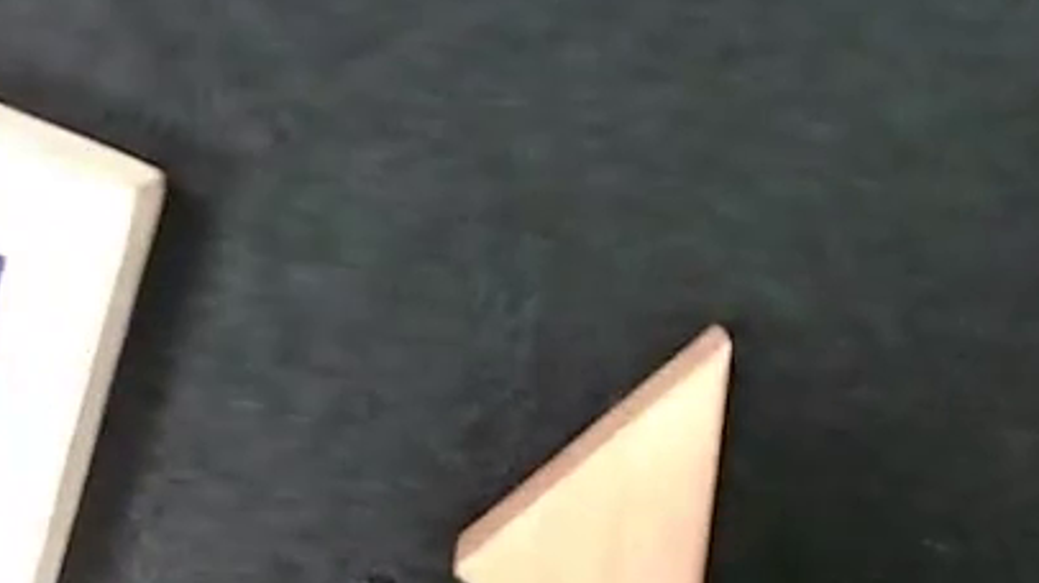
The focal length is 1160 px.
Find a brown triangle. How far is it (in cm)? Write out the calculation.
Pixel: (587, 558)
Endpoints: (472, 524), (706, 553)
Span in pixels = √((706 - 472)² + (553 - 524)²) = 236 px
Physical span ≈ 2.4 cm
Depth = focal length · physical span / span in pixels = 1160 · 2.4 / 236 = 11.8 cm
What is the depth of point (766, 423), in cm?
12.0
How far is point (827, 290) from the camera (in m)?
0.115
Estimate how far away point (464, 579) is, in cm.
12.0
